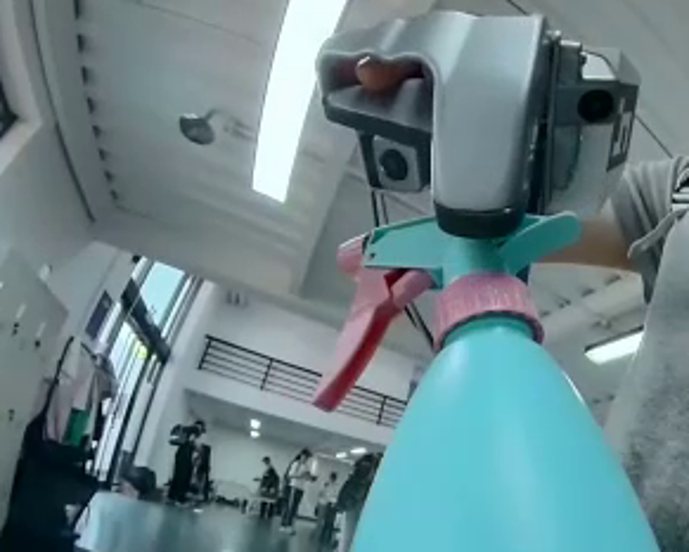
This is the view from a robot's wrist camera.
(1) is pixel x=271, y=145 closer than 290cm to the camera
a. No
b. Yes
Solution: b. Yes
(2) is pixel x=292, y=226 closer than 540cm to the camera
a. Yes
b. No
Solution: a. Yes
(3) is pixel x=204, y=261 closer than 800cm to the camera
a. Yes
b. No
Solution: a. Yes
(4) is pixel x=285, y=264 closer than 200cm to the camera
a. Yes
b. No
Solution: b. No
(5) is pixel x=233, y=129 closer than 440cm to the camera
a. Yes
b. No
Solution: a. Yes
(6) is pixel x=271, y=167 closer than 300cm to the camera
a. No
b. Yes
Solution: b. Yes
